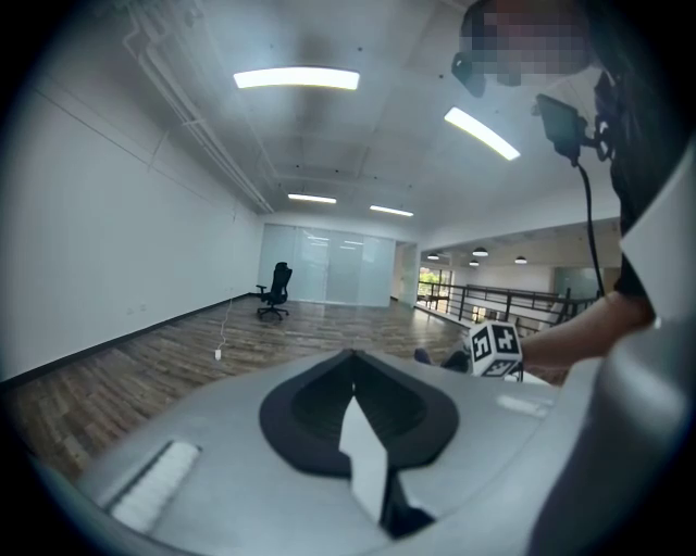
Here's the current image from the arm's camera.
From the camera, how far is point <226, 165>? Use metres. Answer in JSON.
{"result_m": 2.004}

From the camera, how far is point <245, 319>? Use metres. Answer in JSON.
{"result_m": 2.579}

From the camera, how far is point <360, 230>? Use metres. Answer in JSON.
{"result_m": 4.861}

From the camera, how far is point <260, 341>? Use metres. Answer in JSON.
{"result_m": 1.954}

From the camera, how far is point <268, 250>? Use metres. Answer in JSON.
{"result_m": 4.469}

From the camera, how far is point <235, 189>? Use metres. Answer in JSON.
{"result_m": 2.959}

